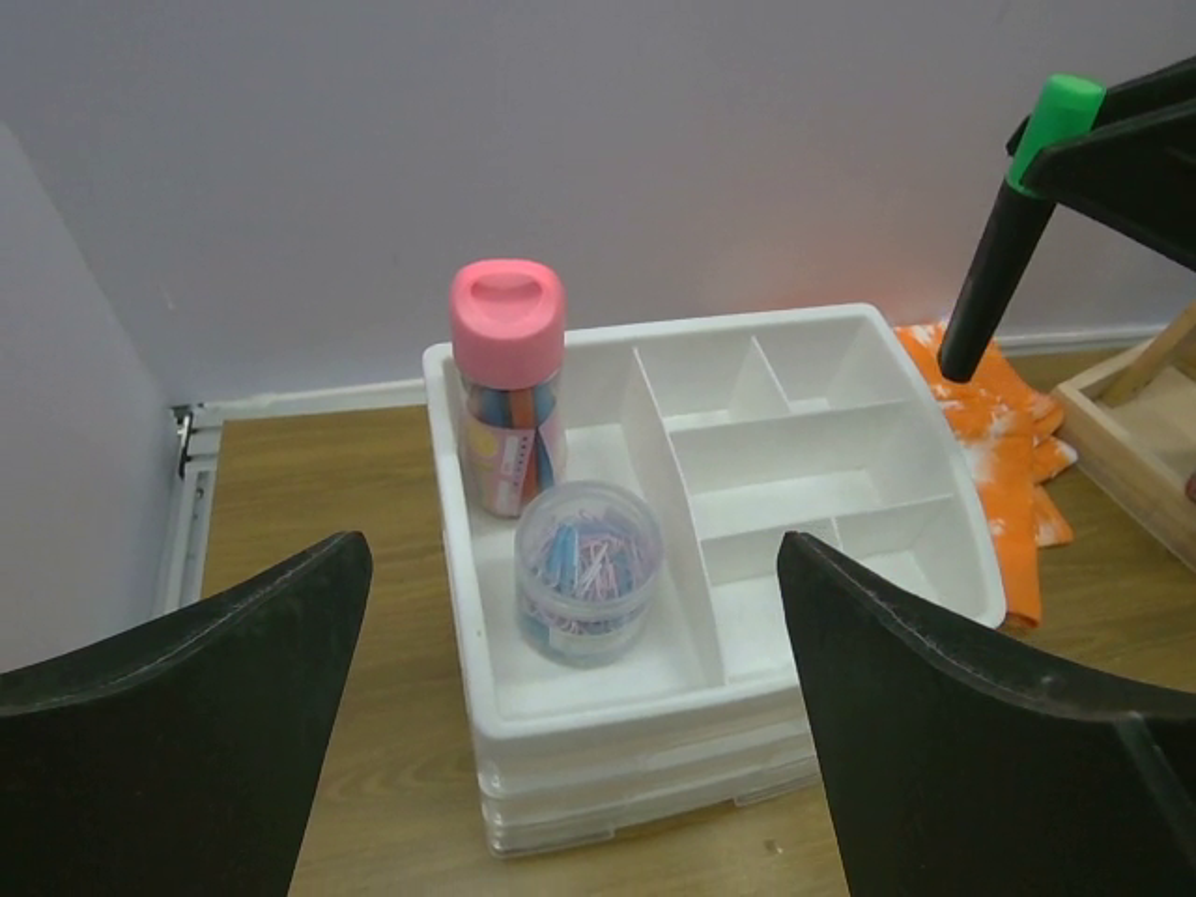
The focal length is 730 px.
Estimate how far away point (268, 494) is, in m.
0.584
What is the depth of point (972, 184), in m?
0.629
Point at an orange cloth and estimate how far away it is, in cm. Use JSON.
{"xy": [1002, 421], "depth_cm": 63.0}
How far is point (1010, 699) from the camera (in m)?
0.068
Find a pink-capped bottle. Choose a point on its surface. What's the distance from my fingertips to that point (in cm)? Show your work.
Where the fingertips would meet: pixel (571, 550), depth ≈ 14.9 cm
Pink-capped bottle: pixel (509, 299), depth ≈ 25.6 cm
Forward = object depth - fingertip depth = 25.6 - 14.9 = 10.7 cm
Right of the fingertips ≈ -2.6 cm
Down from the fingertips ≈ -7.4 cm
Total distance = √(forward² + right² + down²) = √(10.7² + (-2.6)² + (-7.4)²) = 13.3 cm
